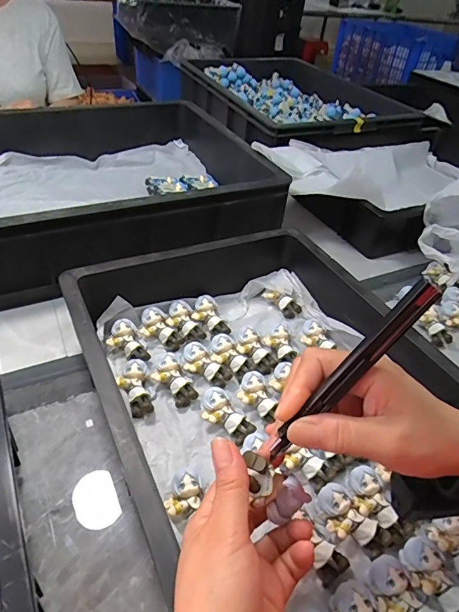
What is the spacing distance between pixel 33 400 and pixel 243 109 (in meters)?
0.749

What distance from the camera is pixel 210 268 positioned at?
0.621m

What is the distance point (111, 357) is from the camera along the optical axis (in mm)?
496

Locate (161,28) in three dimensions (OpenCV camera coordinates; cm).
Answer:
(-30.9, -127.3, 191.3)

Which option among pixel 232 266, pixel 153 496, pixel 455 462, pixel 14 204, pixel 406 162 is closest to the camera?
pixel 455 462

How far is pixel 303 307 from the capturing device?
57.6 centimetres

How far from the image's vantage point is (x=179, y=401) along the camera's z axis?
444 millimetres

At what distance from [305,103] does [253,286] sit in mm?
751

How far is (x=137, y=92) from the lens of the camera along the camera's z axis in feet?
7.725

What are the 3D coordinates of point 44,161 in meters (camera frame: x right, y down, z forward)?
(-0.362, -0.283, 0.816)

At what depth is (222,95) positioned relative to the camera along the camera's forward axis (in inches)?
38.85

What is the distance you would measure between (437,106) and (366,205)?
48.3 centimetres

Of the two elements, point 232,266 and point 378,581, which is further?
point 232,266

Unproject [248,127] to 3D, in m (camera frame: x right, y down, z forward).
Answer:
(0.041, -0.397, 0.926)

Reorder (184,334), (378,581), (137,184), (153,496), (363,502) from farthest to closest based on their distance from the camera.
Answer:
(137,184), (184,334), (363,502), (378,581), (153,496)

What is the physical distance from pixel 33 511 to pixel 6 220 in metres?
0.313

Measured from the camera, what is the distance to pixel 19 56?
41.05 inches

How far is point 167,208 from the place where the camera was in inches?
22.97

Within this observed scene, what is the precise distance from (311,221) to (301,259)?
270 mm

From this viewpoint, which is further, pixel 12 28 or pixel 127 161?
pixel 12 28

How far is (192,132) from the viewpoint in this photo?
883 millimetres

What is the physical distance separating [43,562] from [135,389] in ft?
0.538

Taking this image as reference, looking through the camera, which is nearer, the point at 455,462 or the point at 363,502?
the point at 455,462
